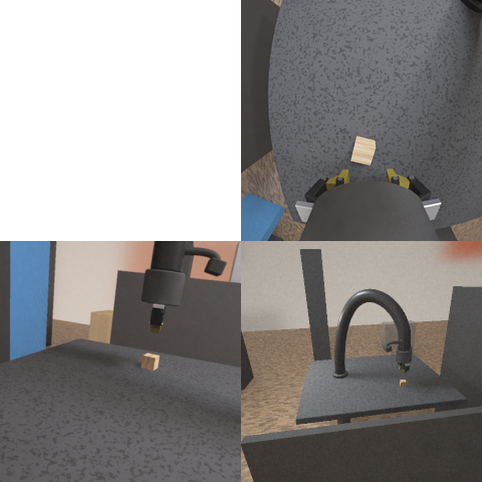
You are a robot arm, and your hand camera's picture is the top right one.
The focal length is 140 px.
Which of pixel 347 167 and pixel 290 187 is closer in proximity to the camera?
pixel 347 167

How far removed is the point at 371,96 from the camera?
0.199 metres

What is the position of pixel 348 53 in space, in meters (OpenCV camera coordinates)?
(-0.019, -0.096, 0.186)

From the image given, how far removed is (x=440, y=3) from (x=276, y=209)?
168.7cm

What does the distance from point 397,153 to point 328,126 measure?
0.383 ft

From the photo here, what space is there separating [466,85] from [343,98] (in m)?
0.205

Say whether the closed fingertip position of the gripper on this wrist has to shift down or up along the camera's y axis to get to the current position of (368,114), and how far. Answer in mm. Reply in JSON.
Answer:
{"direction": "up", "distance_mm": 67}

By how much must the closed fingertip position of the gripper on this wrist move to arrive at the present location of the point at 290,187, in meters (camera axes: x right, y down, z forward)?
(-0.158, 0.083, 0.112)

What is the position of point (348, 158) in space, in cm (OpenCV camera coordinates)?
(-2.1, 6.3, 22.3)

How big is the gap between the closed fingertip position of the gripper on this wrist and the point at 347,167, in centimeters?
9.7

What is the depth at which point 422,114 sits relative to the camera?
0.200 metres

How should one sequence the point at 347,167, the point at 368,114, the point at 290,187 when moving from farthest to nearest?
the point at 290,187
the point at 347,167
the point at 368,114

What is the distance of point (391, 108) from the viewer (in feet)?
0.659

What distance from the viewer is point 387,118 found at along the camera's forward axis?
8.04 inches

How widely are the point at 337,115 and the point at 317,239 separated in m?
0.178

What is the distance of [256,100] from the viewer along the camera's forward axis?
0.523 meters

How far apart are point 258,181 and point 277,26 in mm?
1439

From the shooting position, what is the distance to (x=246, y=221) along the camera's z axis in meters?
0.738

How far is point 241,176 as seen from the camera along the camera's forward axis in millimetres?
1050

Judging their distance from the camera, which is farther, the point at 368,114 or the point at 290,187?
the point at 290,187

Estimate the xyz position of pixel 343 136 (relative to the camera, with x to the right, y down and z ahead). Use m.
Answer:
(-0.027, 0.024, 0.214)

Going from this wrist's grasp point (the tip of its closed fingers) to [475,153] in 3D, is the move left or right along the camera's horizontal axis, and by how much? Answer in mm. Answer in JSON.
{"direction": "right", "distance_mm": 218}

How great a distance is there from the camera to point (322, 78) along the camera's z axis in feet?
0.644

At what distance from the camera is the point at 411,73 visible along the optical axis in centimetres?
18.7

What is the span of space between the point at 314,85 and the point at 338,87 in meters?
0.039

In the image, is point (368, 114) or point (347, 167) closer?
point (368, 114)

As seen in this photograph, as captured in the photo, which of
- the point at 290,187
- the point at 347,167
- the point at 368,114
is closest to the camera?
the point at 368,114
